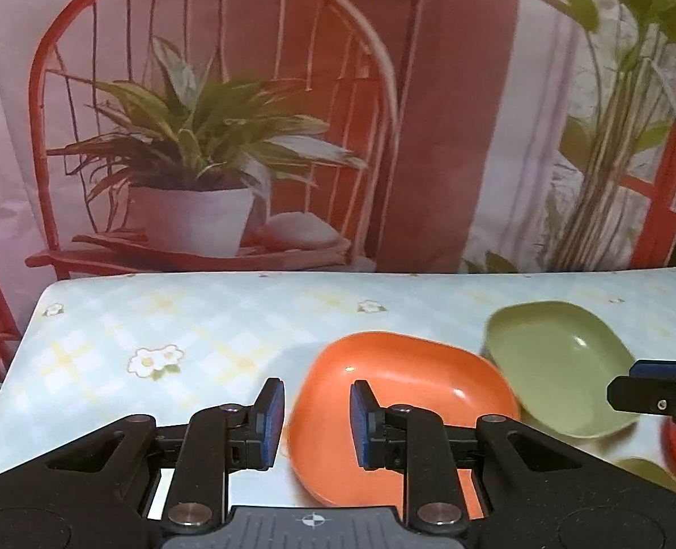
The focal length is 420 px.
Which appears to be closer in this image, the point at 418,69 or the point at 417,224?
the point at 418,69

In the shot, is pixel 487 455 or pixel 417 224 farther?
pixel 417 224

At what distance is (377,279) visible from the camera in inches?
17.36

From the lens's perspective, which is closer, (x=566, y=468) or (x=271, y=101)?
(x=566, y=468)

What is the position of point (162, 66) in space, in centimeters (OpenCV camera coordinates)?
(-16.9, -20.6, 35.6)

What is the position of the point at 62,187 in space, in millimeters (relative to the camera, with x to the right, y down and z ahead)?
(-322, -105, 415)

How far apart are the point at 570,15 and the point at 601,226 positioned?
0.29 metres

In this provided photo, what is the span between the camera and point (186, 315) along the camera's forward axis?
1.187ft

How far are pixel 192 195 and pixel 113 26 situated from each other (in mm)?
208

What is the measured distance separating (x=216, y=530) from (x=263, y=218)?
0.43 m

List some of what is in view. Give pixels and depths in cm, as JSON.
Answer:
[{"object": "green square plate", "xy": [558, 367], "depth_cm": 33.3}, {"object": "orange square plate", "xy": [421, 382], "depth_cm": 30.6}]

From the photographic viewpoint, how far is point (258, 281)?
416mm

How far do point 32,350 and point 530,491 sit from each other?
1.280 ft

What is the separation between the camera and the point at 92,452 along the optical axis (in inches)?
2.87

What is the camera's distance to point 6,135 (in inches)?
14.26

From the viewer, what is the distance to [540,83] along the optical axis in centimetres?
39.9

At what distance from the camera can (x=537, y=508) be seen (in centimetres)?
5.6

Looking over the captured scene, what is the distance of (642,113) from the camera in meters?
0.41
